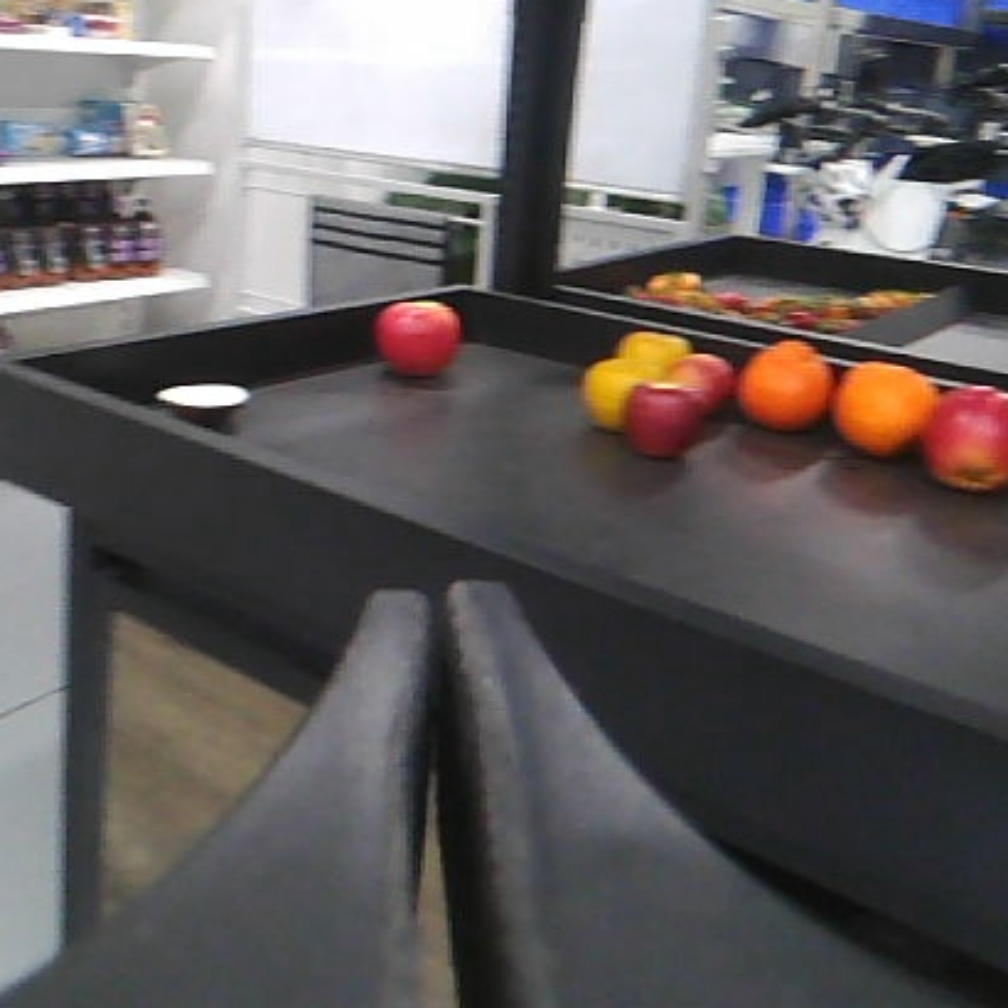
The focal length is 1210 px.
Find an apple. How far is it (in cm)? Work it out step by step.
Location: (414, 330)
Edge pixels: (377, 338), (460, 338)
Span in the image = 460 - 377 = 83 px
Actual span ≈ 9.7 cm
Distance from the camera = focal length * actual span / span in the image = 1210 * 9.7 / 83 = 141.4 cm
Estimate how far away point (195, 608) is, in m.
1.056
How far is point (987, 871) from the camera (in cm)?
59.0
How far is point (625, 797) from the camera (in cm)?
8.0
